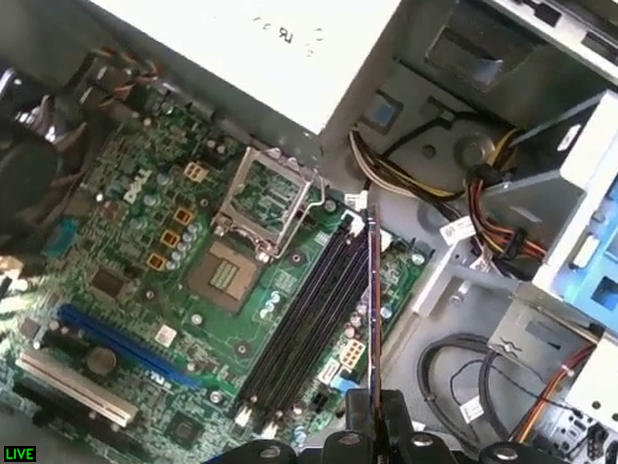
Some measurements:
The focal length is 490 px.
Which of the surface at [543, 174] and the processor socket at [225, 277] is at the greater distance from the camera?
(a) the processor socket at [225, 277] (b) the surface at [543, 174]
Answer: a
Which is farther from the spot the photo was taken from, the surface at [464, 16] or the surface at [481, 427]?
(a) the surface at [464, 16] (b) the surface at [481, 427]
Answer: b
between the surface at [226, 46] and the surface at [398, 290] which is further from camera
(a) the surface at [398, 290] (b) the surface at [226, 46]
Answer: a
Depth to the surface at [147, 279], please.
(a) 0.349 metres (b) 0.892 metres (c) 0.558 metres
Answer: a
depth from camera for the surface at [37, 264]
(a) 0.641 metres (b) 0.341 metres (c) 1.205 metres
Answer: b
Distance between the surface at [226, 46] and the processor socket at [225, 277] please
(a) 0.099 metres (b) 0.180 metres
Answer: b
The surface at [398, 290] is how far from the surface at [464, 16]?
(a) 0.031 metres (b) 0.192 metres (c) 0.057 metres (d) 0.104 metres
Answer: b
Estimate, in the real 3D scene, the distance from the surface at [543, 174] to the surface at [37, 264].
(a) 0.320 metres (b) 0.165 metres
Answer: a
